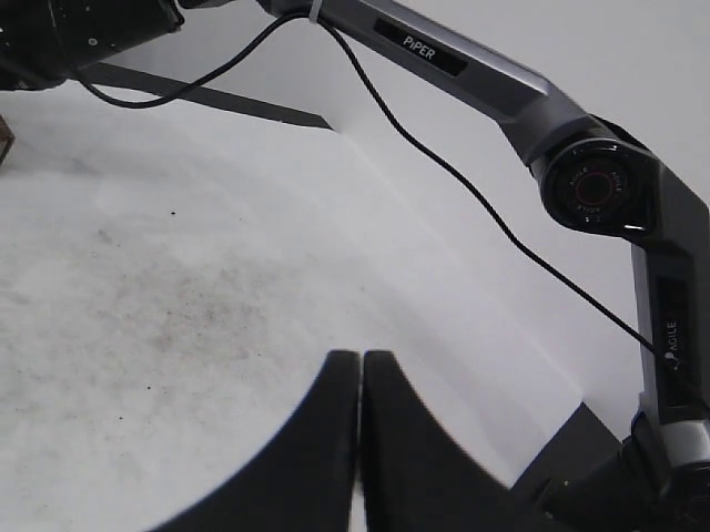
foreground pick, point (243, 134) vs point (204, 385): point (204, 385)
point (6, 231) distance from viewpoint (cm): 39.1
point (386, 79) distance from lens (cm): 87.4
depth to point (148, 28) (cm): 38.0
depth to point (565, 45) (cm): 69.7
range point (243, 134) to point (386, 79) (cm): 26.4
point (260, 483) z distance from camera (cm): 6.8
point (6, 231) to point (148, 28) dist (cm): 17.4
